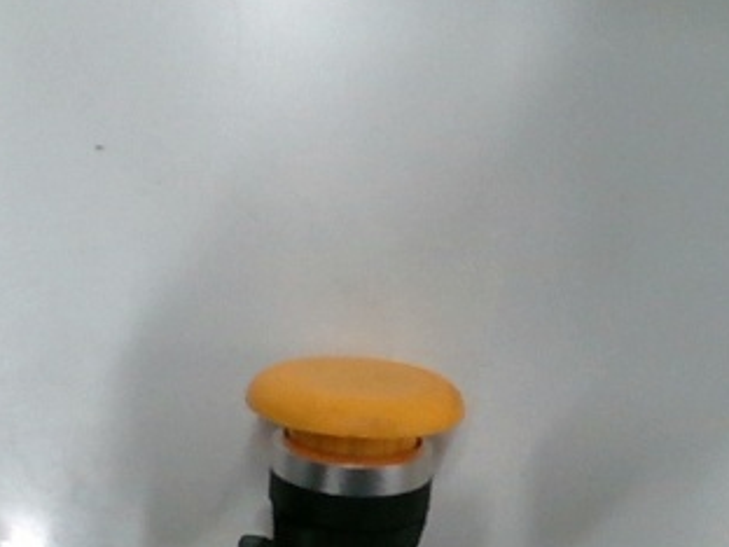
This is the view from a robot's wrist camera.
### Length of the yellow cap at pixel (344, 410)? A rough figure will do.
4 cm

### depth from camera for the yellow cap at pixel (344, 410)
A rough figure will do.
17 cm

